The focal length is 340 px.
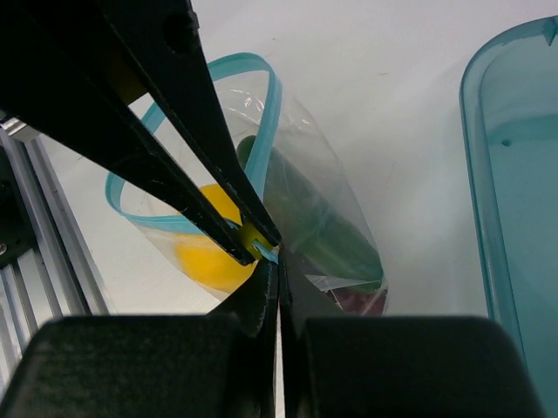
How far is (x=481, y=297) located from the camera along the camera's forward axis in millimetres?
279

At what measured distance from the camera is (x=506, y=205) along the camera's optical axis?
30.4 cm

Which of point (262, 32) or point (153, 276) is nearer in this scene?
point (153, 276)

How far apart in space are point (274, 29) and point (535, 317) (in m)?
0.443

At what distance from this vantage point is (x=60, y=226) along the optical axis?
1.353 feet

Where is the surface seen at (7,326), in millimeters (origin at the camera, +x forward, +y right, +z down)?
(370, -302, 125)

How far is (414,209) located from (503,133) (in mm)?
120

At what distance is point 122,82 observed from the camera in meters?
0.090

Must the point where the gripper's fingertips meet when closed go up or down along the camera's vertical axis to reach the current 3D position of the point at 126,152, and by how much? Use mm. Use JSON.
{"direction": "up", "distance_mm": 35}

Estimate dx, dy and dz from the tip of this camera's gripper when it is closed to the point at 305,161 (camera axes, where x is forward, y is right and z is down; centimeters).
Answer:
(20.0, 2.5, -7.2)

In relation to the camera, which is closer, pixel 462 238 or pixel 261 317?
pixel 261 317

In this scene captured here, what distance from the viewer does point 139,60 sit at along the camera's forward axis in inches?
3.07

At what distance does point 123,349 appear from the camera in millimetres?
32

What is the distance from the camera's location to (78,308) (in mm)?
362

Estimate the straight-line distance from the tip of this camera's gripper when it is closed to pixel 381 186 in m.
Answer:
0.219

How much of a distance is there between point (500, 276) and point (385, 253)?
0.110 m

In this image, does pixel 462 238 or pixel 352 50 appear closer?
pixel 462 238

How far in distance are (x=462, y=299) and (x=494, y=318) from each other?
3.31 inches

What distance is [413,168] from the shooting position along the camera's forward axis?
13.33 inches

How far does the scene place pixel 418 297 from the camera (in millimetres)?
290

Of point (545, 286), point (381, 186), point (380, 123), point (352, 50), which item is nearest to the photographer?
point (545, 286)

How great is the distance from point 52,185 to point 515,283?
52.9cm

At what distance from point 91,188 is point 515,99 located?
1.582 ft

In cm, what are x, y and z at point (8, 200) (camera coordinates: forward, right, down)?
(42.7, -34.7, -1.5)

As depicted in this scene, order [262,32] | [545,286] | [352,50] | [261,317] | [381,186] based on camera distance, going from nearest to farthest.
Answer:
1. [261,317]
2. [545,286]
3. [381,186]
4. [352,50]
5. [262,32]

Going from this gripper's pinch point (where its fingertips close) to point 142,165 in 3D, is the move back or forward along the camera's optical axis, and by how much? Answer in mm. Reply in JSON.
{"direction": "back", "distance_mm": 57}

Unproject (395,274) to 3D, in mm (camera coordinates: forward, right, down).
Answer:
(302, 100, 55)
